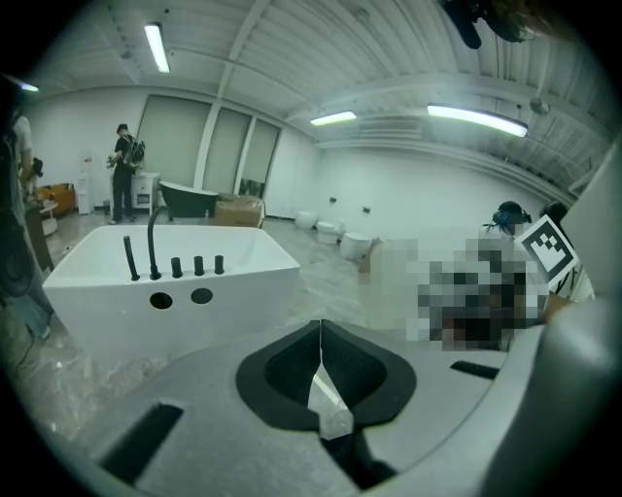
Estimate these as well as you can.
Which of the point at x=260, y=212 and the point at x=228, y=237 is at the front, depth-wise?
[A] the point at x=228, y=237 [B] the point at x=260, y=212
A
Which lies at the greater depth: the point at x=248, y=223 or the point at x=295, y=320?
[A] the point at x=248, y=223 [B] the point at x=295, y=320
A
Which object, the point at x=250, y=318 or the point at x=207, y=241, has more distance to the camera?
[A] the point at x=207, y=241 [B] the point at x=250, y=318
A
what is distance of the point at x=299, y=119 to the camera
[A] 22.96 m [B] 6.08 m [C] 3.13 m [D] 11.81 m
C
